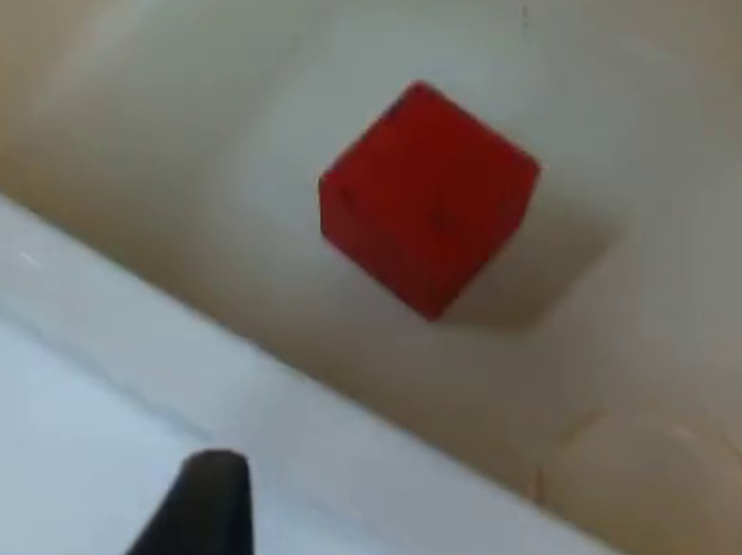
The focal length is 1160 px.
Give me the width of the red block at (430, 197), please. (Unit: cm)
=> Roughly 5.9 cm
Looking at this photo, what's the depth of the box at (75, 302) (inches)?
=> Roughly 10.0 in
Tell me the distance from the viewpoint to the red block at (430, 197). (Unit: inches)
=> Roughly 14.0 in
